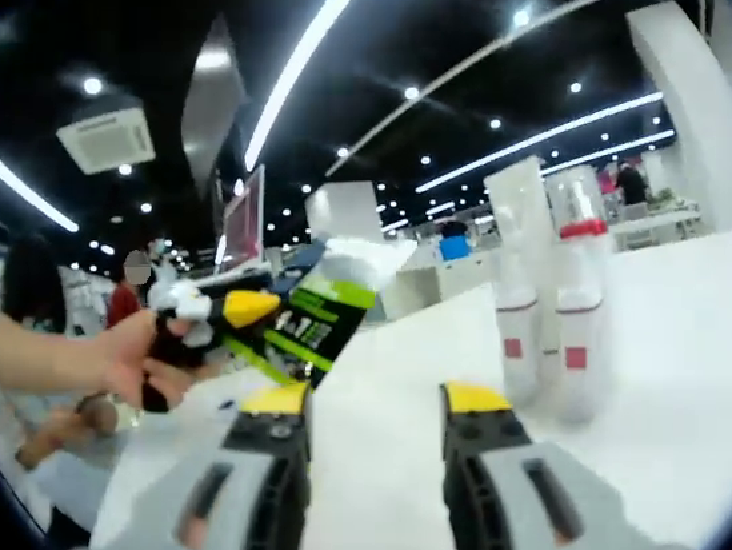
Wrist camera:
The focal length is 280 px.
Quick one: depth of pixel column 270, row 439?
About 2.8 inches.

Verify: pixel column 566, row 382 has smaller depth from the camera than pixel column 196, row 443. Yes or no?
Yes.

From the viewpoint of this shot, is pixel column 484, row 310 under 40 inches away? Yes or no?
Yes.

Please report the distance between the lens and pixel column 156, row 393.
About 7.5 inches.

Depth-wise, pixel column 610, row 204 or pixel column 478, row 411: which comes first?
Pixel column 478, row 411.

